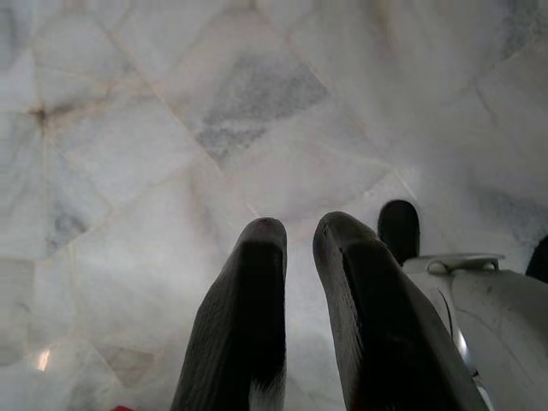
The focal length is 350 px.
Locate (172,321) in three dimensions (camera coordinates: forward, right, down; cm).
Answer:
(75.3, -21.9, 25.1)

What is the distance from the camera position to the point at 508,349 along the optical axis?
19.8 centimetres

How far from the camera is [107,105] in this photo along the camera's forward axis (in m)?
0.749

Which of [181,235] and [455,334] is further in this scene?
[181,235]

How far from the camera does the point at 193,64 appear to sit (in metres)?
0.707

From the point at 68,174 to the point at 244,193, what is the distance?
0.404 metres

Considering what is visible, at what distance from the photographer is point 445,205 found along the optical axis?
64.2cm

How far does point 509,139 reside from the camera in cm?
61.9

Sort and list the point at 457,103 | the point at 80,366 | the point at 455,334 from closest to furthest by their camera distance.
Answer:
the point at 455,334, the point at 457,103, the point at 80,366

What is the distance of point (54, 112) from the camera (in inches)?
30.62

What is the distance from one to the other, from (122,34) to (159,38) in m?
0.087

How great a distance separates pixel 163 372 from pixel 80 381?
0.690 feet

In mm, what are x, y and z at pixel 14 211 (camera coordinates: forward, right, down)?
(810, -597, 18)

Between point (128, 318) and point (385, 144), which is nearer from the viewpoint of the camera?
point (385, 144)

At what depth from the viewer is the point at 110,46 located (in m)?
0.741

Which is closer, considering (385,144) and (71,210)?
(385,144)

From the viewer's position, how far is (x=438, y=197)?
0.643 m

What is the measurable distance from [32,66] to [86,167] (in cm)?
26.4

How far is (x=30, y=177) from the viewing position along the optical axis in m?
0.797

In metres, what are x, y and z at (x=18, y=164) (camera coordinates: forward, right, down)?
(0.801, -0.582, -0.089)

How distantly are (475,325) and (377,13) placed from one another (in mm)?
598

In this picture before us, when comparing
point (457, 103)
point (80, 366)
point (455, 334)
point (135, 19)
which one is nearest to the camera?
point (455, 334)

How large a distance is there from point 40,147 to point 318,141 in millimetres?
618
